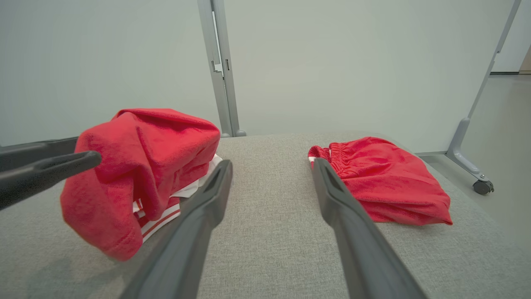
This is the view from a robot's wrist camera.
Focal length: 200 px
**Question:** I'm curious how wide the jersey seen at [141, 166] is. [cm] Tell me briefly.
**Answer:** I'd say 15.3cm.

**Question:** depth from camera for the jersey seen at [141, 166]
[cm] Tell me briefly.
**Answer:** Close to 17.5cm.

